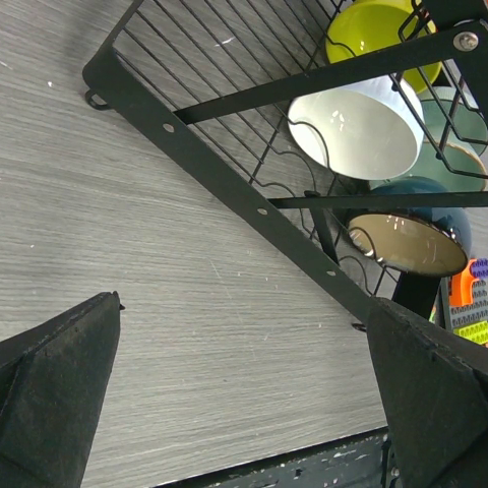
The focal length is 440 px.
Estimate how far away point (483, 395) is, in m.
0.073
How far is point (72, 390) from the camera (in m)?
0.106
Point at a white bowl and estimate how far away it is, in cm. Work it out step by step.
Location: (355, 116)
Edge pixels: (302, 148), (421, 118)
Size in the image = √((421 - 302)² + (148 - 118)²) = 123 px
True size ≈ 11.4 cm
Depth = focal length × true size / size in the image = 440 × 11.4 / 123 = 40.8 cm
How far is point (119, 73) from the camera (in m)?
0.263
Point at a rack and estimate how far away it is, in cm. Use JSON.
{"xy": [199, 68], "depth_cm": 35.9}
